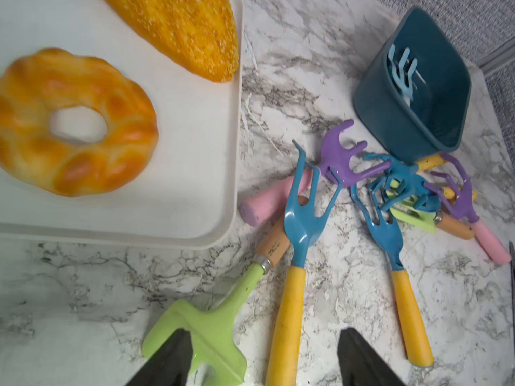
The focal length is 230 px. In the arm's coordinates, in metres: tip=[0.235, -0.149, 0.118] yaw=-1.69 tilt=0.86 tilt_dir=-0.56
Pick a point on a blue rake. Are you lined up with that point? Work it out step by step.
Blue rake: pixel (295, 255)
Where the gripper would land if it went straight down: (211, 314)
Gap right in the picture ≈ 0.077 m
Gap up in the picture ≈ 0.042 m
Picture right, in the arm's axes = (cos(yaw), sin(yaw)) = (cos(-1.69), sin(-1.69)) = (-0.119, -0.993)
Picture up, in the arm's axes = (-sin(yaw), cos(yaw)) = (0.993, -0.119)
Move = gap right × picture right + gap up × picture up = 0.077 × (-0.119, -0.993) + 0.042 × (0.993, -0.119) = (0.033, -0.081) m
Target = tip + move = (0.235, -0.149) + (0.033, -0.081) = (0.268, -0.230) m
Length of the move = √(0.033² + (-0.081)²) = 0.087 m
Lined up (within 0.02 m)? 0.087 ≥ 0.02, so no
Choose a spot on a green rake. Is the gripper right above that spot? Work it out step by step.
Green rake: pixel (211, 322)
Where the gripper would land if it went straight down: (211, 314)
Gap right in the picture ≈ 0.000 m
Gap up in the picture ≈ -0.006 m
Picture right, in the arm's axes = (cos(yaw), sin(yaw)) = (cos(-1.69), sin(-1.69)) = (-0.119, -0.993)
Picture up, in the arm's axes = (-sin(yaw), cos(yaw)) = (0.993, -0.119)
Move = gap right × picture right + gap up × picture up = 0.000 × (-0.119, -0.993) + (-0.006) × (0.993, -0.119) = (-0.006, 0.001) m
Target = tip + move = (0.235, -0.149) + (-0.006, 0.001) = (0.229, -0.148) m
Length of the move = √((-0.006)² + 0.001²) = 0.006 m
Lined up (within 0.02 m)? 0.006 < 0.02, so yes
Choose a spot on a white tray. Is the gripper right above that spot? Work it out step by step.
White tray: pixel (175, 237)
Where the gripper would land if it went straight down: (211, 314)
Gap right in the picture ≈ -0.028 m
Gap up in the picture ≈ 0.054 m
Picture right, in the arm's axes = (cos(yaw), sin(yaw)) = (cos(-1.69), sin(-1.69)) = (-0.119, -0.993)
Picture up, in the arm's axes = (-sin(yaw), cos(yaw)) = (0.993, -0.119)
Move = gap right × picture right + gap up × picture up = -0.028 × (-0.119, -0.993) + 0.054 × (0.993, -0.119) = (0.057, 0.021) m
Target = tip + move = (0.235, -0.149) + (0.057, 0.021) = (0.292, -0.128) m
Length of the move = √(0.057² + 0.021²) = 0.061 m
Lined up (within 0.02 m)? 0.061 ≥ 0.02, so no
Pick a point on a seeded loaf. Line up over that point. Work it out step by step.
Seeded loaf: pixel (189, 31)
Where the gripper would land if it went straight down: (211, 314)
Gap right in the picture ≈ -0.035 m
Gap up in the picture ≈ 0.220 m
Picture right, in the arm's axes = (cos(yaw), sin(yaw)) = (cos(-1.69), sin(-1.69)) = (-0.119, -0.993)
Picture up, in the arm's axes = (-sin(yaw), cos(yaw)) = (0.993, -0.119)
Move = gap right × picture right + gap up × picture up = -0.035 × (-0.119, -0.993) + 0.220 × (0.993, -0.119) = (0.223, 0.009) m
Target = tip + move = (0.235, -0.149) + (0.223, 0.009) = (0.458, -0.140) m
Length of the move = √(0.223² + 0.009²) = 0.223 m
Lined up before moving (within 0.02 m)? 0.223 ≥ 0.02, so no
